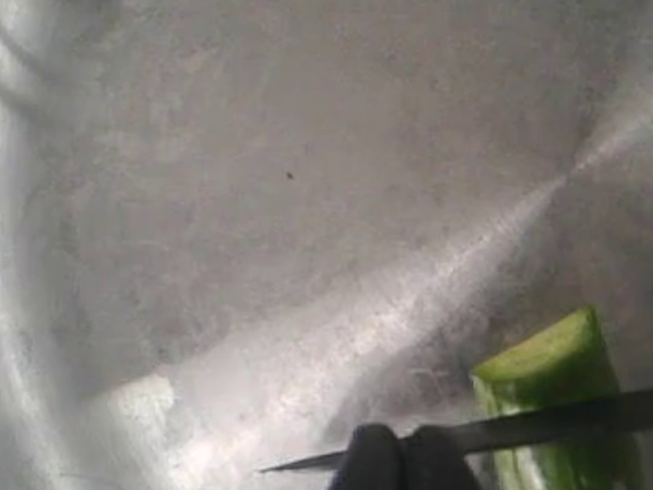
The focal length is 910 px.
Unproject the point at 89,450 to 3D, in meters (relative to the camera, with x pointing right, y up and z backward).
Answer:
(-0.047, -0.041, -0.187)

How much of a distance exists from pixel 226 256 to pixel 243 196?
13mm

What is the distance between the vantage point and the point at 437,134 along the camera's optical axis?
0.186 meters

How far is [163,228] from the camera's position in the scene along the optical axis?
7.58 inches

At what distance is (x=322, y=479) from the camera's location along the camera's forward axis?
17.9 centimetres

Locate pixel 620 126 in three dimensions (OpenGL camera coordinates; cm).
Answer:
(5.9, 2.4, -17.9)

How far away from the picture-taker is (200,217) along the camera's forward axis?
0.628 ft

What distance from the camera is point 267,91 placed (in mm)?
194

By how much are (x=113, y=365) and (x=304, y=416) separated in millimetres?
41

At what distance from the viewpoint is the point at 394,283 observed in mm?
182

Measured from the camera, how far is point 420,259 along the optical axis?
7.17 inches

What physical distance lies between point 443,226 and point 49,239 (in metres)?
0.083

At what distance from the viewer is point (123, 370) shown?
0.189 metres

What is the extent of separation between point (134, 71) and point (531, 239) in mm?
92

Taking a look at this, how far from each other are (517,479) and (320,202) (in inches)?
2.66

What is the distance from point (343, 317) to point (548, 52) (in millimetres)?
69

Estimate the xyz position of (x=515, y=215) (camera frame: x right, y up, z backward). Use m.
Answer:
(0.038, 0.006, -0.180)

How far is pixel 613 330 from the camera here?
0.568ft
